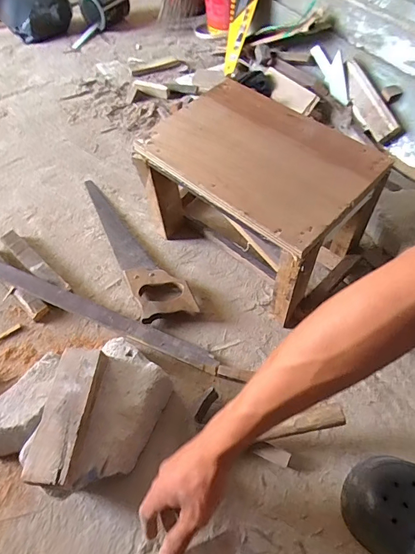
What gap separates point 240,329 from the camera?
2.145 feet

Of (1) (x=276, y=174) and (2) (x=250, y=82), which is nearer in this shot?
(1) (x=276, y=174)

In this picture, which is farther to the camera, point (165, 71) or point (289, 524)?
point (165, 71)

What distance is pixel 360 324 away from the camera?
29.5 centimetres

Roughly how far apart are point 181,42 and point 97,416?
1.120m

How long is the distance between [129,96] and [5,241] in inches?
20.55

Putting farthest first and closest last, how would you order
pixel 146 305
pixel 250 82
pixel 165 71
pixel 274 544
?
pixel 165 71 → pixel 250 82 → pixel 146 305 → pixel 274 544

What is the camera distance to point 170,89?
1.015 m

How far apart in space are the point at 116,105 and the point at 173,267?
0.550 m

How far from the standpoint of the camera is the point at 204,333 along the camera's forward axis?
25.61 inches

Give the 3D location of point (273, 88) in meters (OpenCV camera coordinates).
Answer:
(0.161, -0.461, 0.958)

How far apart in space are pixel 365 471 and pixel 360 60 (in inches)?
33.91

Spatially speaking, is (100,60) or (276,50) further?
(100,60)

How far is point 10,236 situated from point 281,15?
0.893 m

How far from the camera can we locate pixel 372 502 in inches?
17.51

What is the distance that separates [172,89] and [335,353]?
0.921m

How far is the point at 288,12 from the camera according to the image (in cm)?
101.8

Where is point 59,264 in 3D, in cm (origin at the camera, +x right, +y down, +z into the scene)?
(-28.2, -2.3, 74.3)

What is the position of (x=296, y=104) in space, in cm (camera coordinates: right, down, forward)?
(21.7, -41.8, 95.0)

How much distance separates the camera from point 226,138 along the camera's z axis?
0.593 m

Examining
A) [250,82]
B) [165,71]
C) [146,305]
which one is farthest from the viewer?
[165,71]

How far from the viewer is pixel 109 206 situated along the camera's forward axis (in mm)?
819

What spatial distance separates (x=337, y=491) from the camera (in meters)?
0.512
